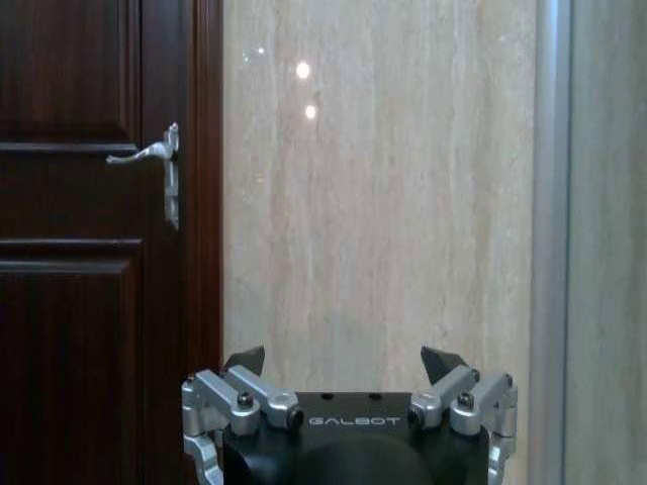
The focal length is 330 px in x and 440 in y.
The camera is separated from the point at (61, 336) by 62.5cm.
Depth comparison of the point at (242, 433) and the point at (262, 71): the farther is the point at (262, 71).
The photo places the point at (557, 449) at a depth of 50.9cm.
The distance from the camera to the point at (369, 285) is 53.5cm.
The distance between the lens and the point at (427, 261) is 53.7cm.
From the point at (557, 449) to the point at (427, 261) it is 29.7cm.
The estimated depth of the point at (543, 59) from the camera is 52.6cm.
